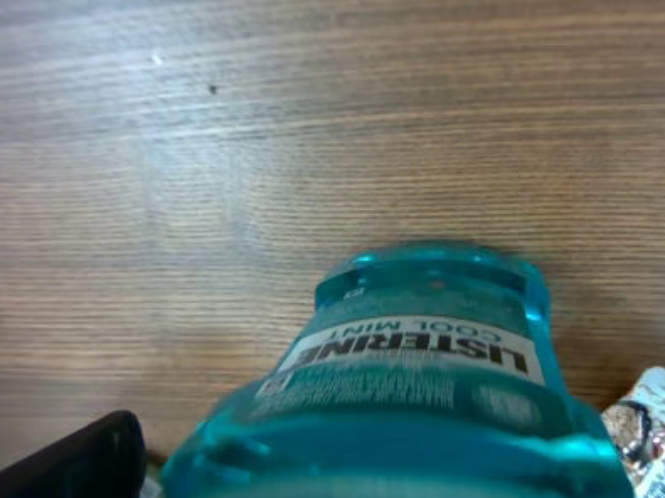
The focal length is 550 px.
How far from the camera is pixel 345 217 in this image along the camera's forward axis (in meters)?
0.206

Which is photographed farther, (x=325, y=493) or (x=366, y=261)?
(x=366, y=261)

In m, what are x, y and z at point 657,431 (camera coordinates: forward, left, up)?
(0.170, -0.109, -0.062)

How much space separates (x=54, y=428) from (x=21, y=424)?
0.016 metres

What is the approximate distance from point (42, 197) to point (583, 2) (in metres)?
0.217

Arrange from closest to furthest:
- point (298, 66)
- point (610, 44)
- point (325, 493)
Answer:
point (325, 493) < point (610, 44) < point (298, 66)

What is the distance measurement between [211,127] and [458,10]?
9.9cm

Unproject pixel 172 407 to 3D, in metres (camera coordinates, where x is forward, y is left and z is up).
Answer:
(0.243, 0.066, -0.067)

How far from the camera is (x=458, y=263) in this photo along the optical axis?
0.599 feet

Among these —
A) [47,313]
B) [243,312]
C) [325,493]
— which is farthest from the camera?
[47,313]

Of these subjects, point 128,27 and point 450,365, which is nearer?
point 450,365

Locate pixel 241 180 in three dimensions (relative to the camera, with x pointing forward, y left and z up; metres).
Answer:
(0.213, 0.033, 0.026)

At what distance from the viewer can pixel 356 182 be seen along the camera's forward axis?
203mm

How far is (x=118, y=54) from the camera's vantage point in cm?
21.4

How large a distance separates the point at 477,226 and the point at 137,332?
0.146 m

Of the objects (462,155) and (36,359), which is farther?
(36,359)

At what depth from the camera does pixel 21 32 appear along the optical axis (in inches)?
8.70

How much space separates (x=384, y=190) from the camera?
20.1 centimetres

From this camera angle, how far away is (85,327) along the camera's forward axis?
0.800ft

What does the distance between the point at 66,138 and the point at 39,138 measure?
0.038 feet

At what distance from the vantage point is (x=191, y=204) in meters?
0.220

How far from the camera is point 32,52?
0.222 meters

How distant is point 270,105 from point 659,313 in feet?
0.531
